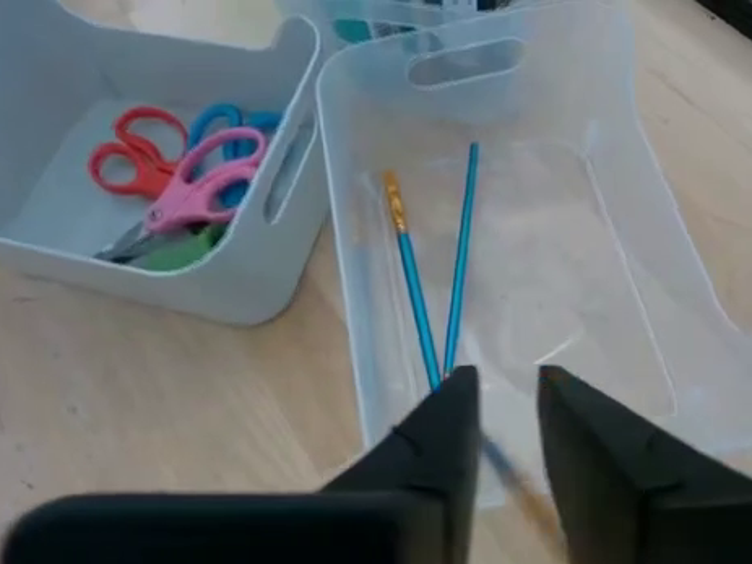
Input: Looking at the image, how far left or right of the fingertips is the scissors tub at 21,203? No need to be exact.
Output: 26 centimeters left
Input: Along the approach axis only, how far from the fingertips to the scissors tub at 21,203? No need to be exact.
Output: Around 20 centimeters
